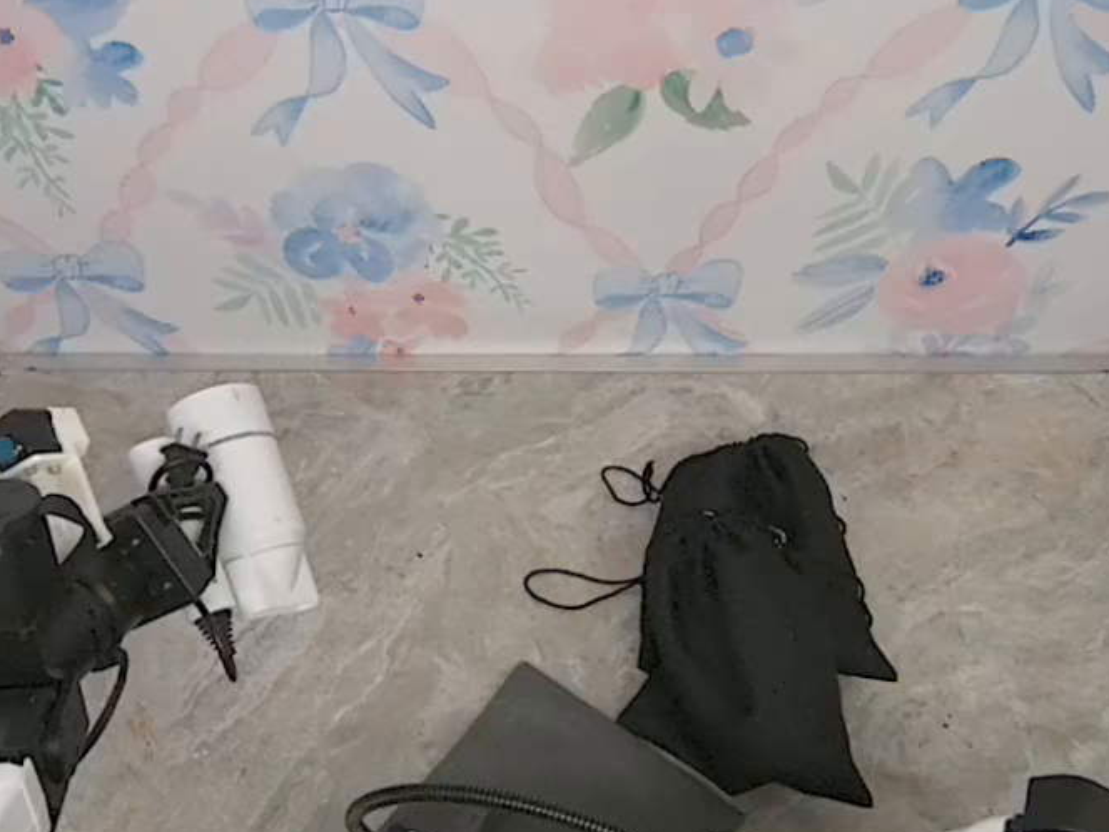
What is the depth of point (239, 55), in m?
1.008
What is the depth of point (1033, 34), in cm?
100.1
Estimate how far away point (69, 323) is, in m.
1.235
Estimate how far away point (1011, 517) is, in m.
1.115
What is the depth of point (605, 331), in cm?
123.8
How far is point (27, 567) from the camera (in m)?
0.629
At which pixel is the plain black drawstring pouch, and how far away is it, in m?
(789, 498), 1.026 m
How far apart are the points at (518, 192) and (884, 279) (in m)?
0.365
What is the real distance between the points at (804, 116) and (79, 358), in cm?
73.0
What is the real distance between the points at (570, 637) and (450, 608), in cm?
10.4
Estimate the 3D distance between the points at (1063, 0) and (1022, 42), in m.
0.041
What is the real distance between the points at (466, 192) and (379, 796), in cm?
63.0
